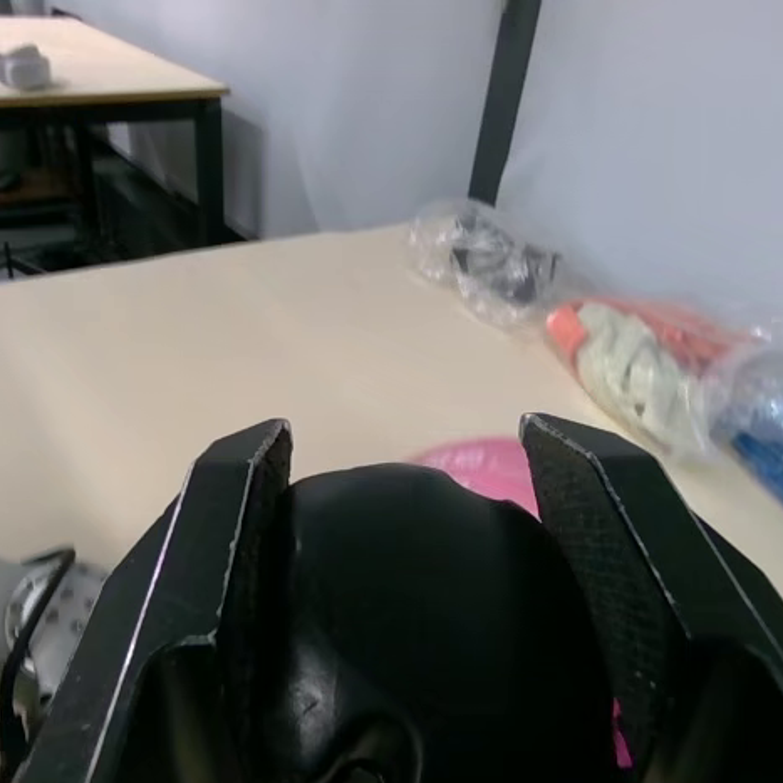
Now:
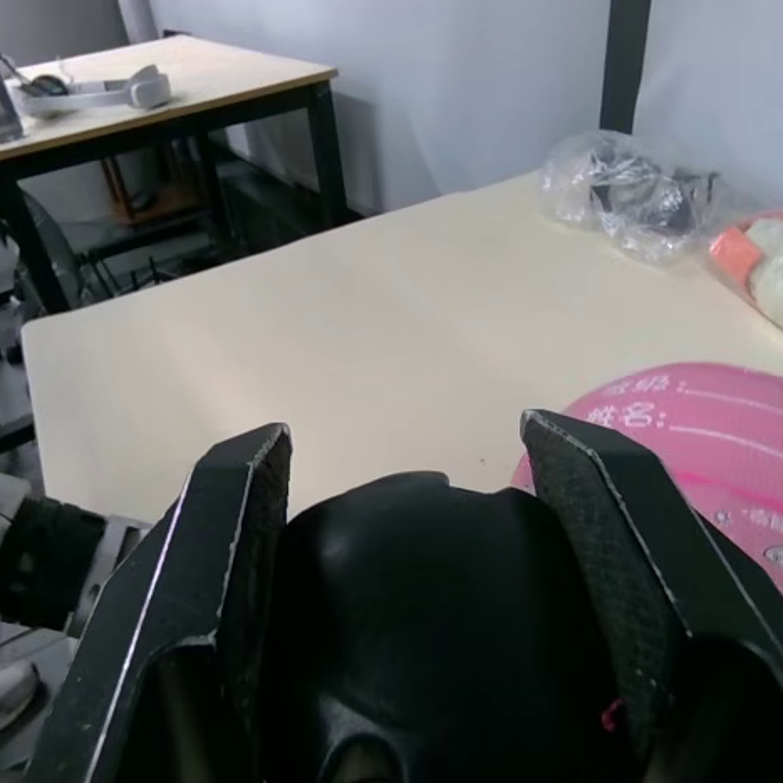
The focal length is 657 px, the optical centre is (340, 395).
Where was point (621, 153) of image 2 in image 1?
[481, 222]
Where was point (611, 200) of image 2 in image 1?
[468, 264]
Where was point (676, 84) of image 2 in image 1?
[535, 168]
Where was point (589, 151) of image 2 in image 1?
[454, 216]
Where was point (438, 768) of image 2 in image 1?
on the gripper
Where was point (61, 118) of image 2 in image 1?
out of view
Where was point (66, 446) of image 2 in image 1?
out of view
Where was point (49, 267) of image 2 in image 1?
out of view
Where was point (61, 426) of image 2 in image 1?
out of view
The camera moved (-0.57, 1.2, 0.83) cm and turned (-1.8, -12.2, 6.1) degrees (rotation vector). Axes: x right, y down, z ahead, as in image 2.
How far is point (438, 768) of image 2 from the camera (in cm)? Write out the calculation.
Same point in image 1: it moves with the camera, so can't triangulate
Depth by eye ≈ 5.9 cm
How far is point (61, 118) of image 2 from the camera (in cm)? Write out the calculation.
Same point in image 1: out of view, so can't triangulate
Depth by eye ≈ 146.0 cm
